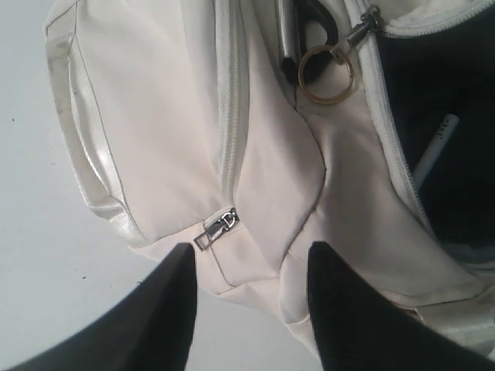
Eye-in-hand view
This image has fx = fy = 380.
aim check on the bag near (x=196, y=146), tolerance 2 cm
a: No
b: Yes
Answer: a
How much lateral travel brings the tool tip in line with the white marker?
a: 17.6 cm left
b: 17.6 cm right
Answer: b
How far ahead, along the approach direction, is the bag near (x=196, y=146) from the gripper fingers?
a: 10.7 cm
b: 7.7 cm
c: 15.0 cm
Answer: c
